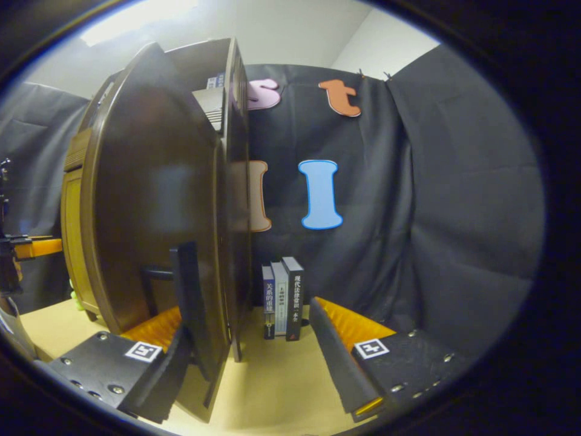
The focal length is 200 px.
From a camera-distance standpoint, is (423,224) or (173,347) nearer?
(173,347)

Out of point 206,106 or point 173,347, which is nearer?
point 173,347

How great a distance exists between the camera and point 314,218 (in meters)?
0.754

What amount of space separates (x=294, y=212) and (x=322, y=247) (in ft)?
0.645

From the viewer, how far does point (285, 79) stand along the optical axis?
72.1 cm

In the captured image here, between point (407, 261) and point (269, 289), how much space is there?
0.775m

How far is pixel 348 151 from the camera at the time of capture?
2.487ft

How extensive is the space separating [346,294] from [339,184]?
20.85 inches

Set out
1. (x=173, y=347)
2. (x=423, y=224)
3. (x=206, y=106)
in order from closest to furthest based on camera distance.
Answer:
(x=173, y=347)
(x=206, y=106)
(x=423, y=224)

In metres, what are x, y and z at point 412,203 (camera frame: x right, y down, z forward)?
(0.559, -0.078, 0.757)

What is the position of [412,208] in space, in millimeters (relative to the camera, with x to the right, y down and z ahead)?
(560, -54, 760)

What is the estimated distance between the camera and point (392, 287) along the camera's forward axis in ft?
2.583

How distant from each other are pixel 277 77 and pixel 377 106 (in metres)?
0.524

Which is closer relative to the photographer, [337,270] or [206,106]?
[206,106]

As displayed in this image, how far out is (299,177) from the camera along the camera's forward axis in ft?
2.430

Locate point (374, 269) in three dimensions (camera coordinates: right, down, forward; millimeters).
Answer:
(382, 251, 778)

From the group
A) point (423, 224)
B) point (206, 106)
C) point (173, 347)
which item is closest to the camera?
point (173, 347)

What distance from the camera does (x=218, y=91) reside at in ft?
1.047

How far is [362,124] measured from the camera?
764 millimetres

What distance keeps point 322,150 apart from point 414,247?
0.617m

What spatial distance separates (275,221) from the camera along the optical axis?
2.413 feet

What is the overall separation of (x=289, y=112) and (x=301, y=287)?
784 mm

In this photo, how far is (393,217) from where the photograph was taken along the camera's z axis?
30.45 inches
